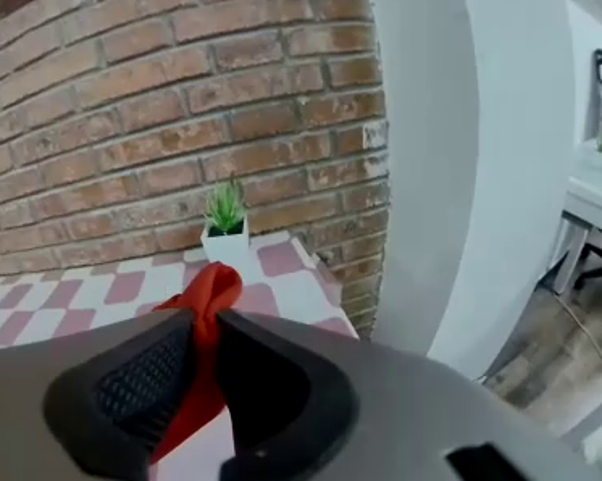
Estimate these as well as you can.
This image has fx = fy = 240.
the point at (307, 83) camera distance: 36.6cm.
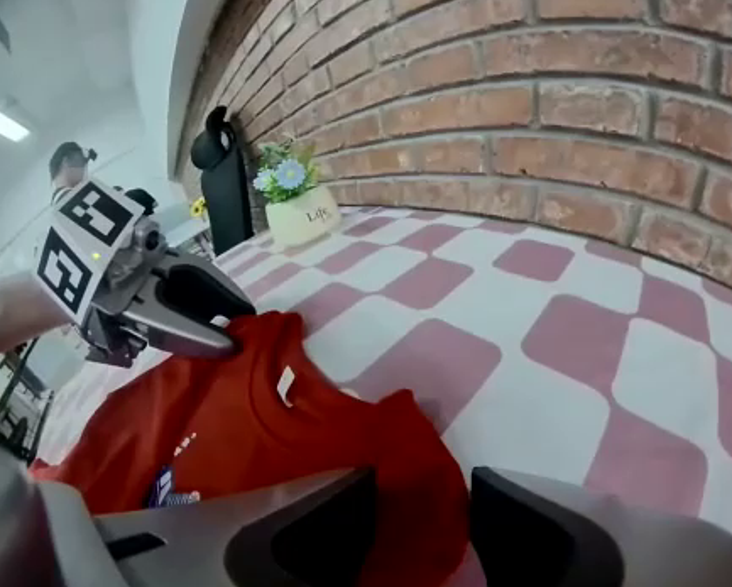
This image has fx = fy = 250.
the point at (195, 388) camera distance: 18.2cm.
